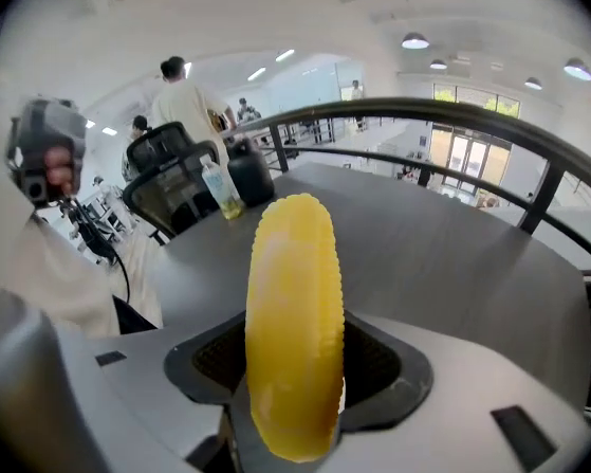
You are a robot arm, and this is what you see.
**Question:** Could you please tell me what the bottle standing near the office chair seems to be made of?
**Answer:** It seems to be made of clear plastic.

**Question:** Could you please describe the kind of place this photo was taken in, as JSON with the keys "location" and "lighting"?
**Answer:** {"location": "a large indoor workspace", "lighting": "ceiling lights and daylight through windows"}

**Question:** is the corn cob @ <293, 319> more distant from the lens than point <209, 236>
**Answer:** Nope

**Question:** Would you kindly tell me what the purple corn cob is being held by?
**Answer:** The corn cob is actually yellow, and it appears to be held by the dark jaws of the gripper.

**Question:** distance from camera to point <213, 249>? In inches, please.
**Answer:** 16.9

